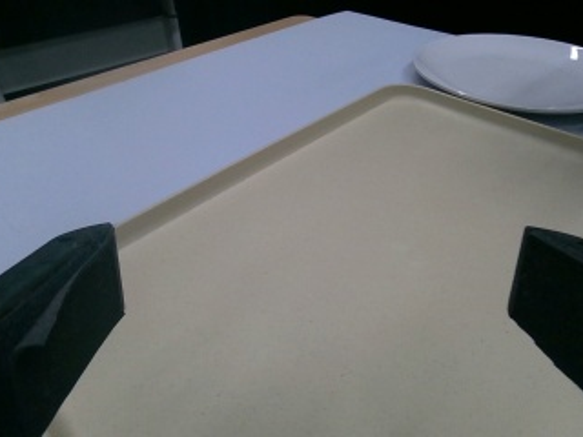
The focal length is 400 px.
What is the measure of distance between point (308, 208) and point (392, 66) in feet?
0.925

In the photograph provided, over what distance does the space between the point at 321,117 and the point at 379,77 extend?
5.70 inches

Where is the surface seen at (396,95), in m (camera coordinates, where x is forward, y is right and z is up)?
(0.383, 0.100, 0.118)

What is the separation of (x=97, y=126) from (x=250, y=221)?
20.1cm

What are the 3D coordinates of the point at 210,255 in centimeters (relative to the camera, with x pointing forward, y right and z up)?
(23.4, -4.9, -2.2)

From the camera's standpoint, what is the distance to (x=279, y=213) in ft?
0.862

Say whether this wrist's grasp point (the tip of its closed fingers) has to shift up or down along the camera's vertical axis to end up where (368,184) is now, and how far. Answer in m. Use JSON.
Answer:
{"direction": "up", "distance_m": 0.032}

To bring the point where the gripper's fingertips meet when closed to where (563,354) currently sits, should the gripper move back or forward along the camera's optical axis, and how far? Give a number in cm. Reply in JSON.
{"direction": "back", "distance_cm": 3.9}

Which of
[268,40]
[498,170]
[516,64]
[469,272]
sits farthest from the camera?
[268,40]

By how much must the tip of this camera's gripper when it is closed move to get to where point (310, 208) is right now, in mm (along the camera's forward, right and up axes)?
(153, 8, 14)

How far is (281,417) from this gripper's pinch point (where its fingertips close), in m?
0.091

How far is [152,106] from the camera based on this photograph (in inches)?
15.27

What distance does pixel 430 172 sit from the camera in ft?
0.976

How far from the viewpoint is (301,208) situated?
0.267m

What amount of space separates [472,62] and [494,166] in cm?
21.0

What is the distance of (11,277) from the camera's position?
0.202ft

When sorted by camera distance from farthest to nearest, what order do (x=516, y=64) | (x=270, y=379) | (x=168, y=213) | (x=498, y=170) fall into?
(x=516, y=64) > (x=498, y=170) > (x=168, y=213) > (x=270, y=379)

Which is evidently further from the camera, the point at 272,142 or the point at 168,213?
the point at 272,142

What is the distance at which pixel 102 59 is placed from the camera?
158.5 centimetres

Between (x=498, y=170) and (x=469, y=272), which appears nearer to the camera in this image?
(x=469, y=272)

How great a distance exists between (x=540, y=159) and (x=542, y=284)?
0.904 ft

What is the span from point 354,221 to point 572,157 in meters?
0.187

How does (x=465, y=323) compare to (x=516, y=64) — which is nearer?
(x=465, y=323)

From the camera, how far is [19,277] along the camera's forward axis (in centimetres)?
6.1

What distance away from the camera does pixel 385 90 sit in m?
0.377

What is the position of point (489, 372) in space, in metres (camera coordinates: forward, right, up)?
(0.182, 0.089, -0.070)

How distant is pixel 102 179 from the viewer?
293 mm
